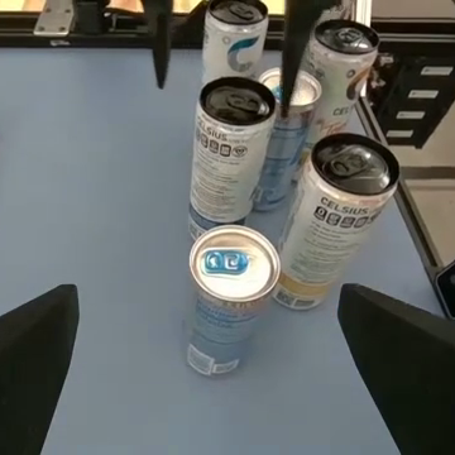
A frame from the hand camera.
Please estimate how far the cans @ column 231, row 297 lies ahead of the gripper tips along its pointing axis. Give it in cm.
10.1 cm
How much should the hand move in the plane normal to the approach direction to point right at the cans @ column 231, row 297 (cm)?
2.2 cm to the right, 5.5 cm down
